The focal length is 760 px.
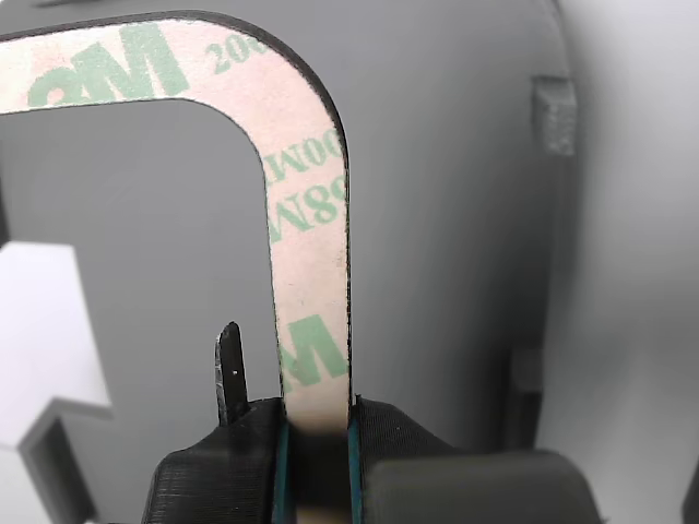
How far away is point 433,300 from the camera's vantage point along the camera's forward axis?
0.674ft

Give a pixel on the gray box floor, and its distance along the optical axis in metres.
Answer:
[460,217], 0.192 metres

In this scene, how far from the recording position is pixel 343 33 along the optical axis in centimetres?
17.3

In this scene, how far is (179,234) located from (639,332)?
159 mm

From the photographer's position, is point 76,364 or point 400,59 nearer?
point 400,59

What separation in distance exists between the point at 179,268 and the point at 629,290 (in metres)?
0.148

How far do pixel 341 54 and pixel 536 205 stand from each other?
0.062m

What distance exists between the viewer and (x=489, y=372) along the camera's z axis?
212 millimetres

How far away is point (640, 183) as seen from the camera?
0.732ft

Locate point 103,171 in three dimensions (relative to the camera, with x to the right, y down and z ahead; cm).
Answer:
(-7.6, -3.2, 20.8)

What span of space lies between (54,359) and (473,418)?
0.497 ft

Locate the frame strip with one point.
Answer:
(305, 217)

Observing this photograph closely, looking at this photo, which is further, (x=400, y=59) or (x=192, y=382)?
(x=192, y=382)

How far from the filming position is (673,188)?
0.221m

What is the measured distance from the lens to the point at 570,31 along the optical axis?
0.670ft

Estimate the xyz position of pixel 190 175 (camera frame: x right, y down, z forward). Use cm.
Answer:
(-4.7, -2.9, 20.3)

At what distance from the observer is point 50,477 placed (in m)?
0.265

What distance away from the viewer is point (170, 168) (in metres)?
0.203
